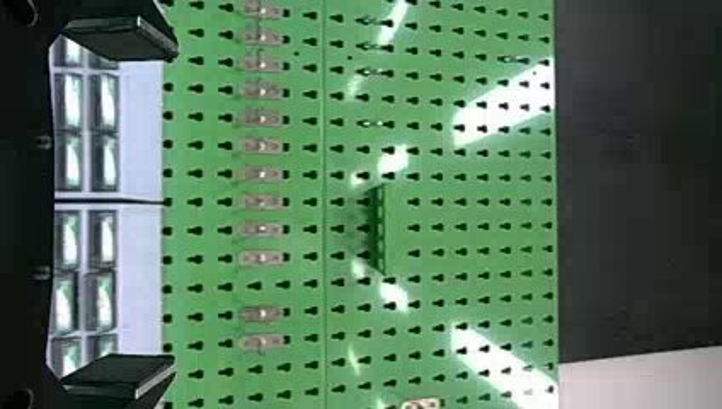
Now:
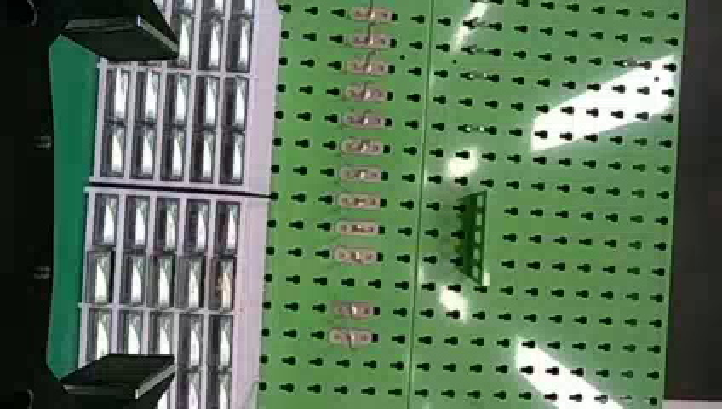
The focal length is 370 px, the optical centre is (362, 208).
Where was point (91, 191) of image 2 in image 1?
out of view
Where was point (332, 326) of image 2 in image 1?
[241, 333]
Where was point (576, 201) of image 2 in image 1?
[472, 189]
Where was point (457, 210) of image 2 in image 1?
[361, 204]
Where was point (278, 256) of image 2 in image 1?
[176, 265]
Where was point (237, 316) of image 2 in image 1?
[121, 334]
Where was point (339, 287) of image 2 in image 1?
[245, 291]
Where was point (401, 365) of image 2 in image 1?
[315, 364]
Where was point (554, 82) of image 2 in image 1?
[445, 77]
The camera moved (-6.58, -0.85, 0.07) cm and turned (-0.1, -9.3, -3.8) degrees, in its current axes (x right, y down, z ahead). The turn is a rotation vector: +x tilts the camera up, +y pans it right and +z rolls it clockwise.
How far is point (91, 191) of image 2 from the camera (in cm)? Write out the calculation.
Same point in image 1: out of view, so can't triangulate
Depth by eye ≈ 50.6 cm
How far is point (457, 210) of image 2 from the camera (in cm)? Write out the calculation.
Same point in image 1: (361, 204)
Lens distortion: small
Without the rotation = (361, 204) rotated by (0.1, 9.3, 3.8) degrees = (422, 205)
Disparity in x = 422 - 457 = -35 px
Pixels from centre = 422 - 362 = 60 px
Depth = (focal length * move right - pixels from centre * move ahead) / disparity = (370 * (-6.58) - 60 * 0.07) / (-35) = (-2434.6 - 4.2) / (-35) = -2438.8 / (-35) = 69.7 cm
